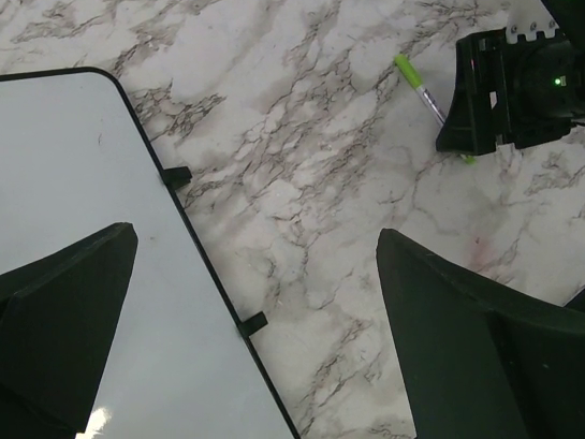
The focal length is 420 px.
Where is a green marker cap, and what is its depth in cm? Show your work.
Location: (408, 69)
Endpoints: (397, 55), (419, 86)
Apparent span = sqrt((419 - 397)^2 + (86 - 55)^2) = 38 px
True span ≈ 4.2 cm
Distance from the camera = focal length * true span / apparent span = 420 * 4.2 / 38 = 46.4 cm
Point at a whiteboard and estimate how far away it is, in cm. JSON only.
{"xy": [38, 162], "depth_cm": 32.3}
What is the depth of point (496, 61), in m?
0.33
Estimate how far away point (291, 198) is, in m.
0.42
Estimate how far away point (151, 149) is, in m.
0.38
